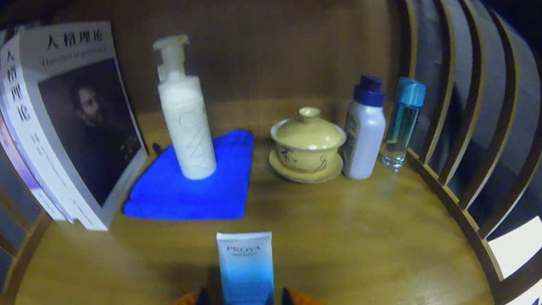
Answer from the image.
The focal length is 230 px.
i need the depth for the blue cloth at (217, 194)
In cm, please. 21.4 centimetres.
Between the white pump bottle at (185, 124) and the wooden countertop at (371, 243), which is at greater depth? The white pump bottle.
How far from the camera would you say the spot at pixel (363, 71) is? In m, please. 0.300 metres.
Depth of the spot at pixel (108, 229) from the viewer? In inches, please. 7.5 inches.
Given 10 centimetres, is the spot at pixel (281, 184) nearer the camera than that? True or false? False.
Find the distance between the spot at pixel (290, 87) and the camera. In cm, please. 30.6 centimetres.
